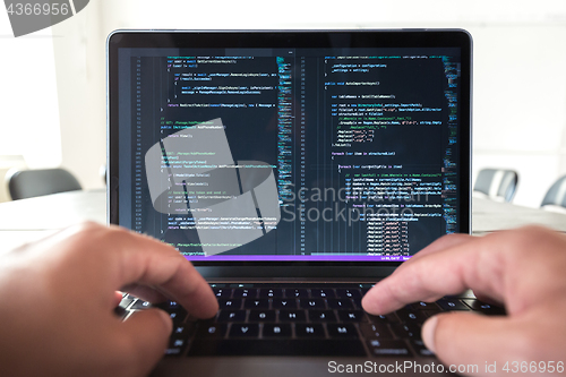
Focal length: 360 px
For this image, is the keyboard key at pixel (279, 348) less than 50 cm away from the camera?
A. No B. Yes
B
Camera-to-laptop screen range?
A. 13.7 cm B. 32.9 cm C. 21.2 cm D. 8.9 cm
B
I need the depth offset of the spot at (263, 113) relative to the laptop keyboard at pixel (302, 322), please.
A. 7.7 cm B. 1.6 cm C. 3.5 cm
A
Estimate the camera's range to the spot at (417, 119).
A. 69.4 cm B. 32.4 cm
B
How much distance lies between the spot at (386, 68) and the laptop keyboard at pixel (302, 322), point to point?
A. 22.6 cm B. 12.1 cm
A
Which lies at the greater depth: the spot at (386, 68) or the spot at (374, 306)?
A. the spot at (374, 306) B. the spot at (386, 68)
B
